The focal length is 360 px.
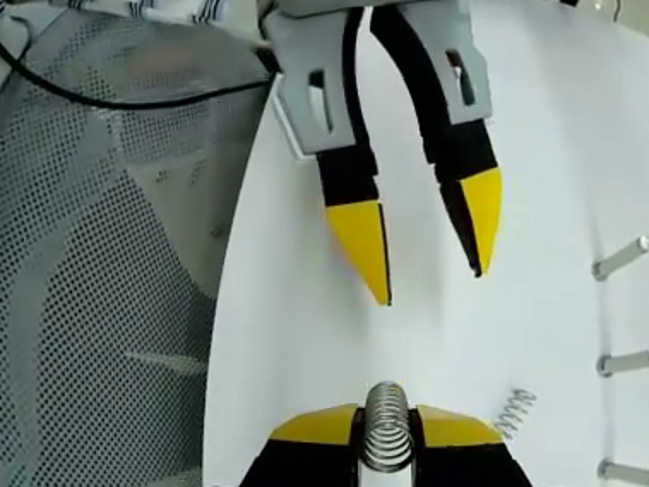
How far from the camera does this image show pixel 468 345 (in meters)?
0.21

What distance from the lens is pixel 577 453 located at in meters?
0.17

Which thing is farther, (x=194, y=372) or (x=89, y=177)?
(x=194, y=372)

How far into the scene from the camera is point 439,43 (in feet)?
0.43

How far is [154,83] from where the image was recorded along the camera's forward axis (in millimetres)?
227

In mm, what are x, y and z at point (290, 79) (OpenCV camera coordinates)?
(-15, -64, 133)

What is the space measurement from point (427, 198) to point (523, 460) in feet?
0.64

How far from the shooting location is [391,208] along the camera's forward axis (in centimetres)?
25.1

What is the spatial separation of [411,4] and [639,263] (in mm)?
266

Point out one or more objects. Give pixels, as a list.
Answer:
- spring (386, 424)

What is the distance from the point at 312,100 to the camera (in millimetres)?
134

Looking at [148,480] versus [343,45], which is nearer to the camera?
[343,45]

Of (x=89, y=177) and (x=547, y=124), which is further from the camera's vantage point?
(x=547, y=124)

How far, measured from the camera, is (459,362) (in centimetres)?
20.6

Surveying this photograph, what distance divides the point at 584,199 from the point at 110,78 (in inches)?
14.62

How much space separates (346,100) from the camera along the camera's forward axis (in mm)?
135

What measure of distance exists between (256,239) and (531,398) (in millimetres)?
213

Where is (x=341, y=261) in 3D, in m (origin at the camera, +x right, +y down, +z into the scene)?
(0.011, 0.012, 0.239)
